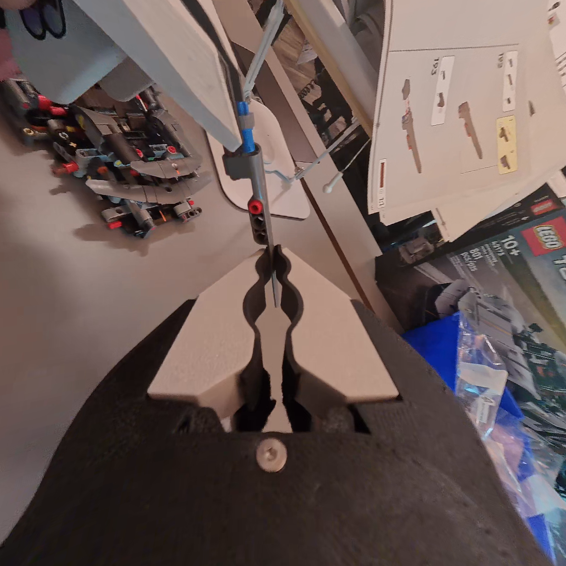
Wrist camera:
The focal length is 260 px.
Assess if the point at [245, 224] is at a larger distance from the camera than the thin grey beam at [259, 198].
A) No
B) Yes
B
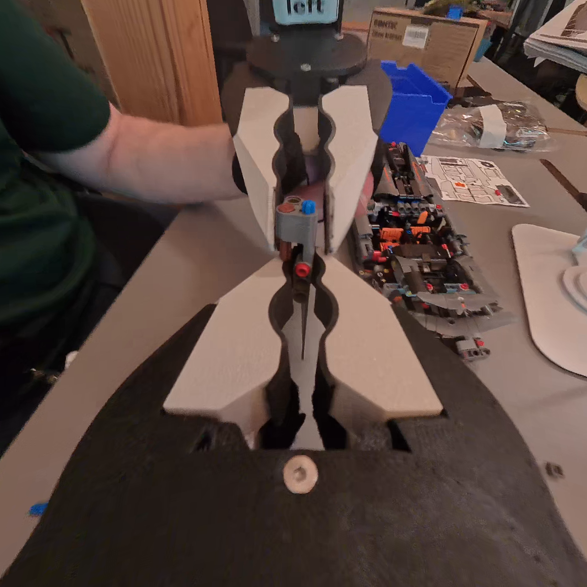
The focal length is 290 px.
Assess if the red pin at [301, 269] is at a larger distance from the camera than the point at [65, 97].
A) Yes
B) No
B
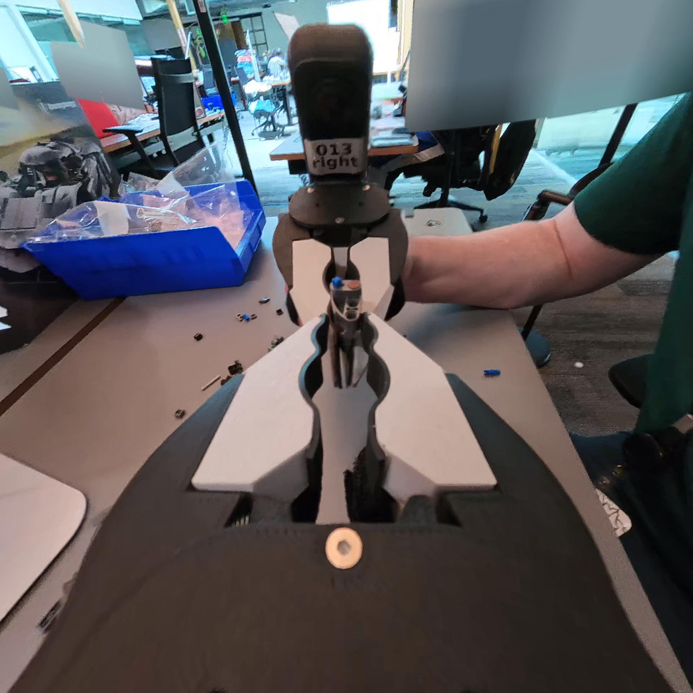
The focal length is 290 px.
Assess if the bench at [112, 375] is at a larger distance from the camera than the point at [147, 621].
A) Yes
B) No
A
